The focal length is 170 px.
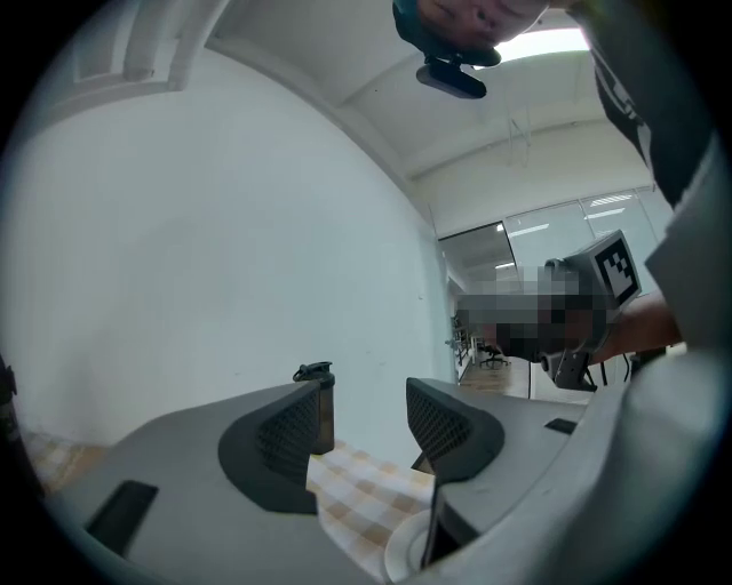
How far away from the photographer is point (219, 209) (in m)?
0.392

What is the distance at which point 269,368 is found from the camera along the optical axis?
1.481 ft

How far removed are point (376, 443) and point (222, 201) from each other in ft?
4.043

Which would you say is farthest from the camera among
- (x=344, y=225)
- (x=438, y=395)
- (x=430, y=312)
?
(x=430, y=312)

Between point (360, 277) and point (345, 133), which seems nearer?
point (360, 277)

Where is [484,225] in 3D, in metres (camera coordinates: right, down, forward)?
(1.613, -0.909, 1.984)

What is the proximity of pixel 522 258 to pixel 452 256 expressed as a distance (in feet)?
3.720

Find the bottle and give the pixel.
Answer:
[320,400]

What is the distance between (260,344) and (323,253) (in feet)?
1.395

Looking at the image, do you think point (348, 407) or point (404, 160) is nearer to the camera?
point (348, 407)

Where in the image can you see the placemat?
[359,498]

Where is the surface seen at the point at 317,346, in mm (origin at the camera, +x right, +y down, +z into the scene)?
(-176, 200, 601)

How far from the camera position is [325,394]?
35.8cm

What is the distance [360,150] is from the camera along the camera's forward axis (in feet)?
3.777

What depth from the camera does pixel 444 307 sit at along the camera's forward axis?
2072 mm

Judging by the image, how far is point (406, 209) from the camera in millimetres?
1647

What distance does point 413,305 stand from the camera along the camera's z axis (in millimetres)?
1323

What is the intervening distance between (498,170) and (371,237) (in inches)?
97.37

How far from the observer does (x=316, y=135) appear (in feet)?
2.521
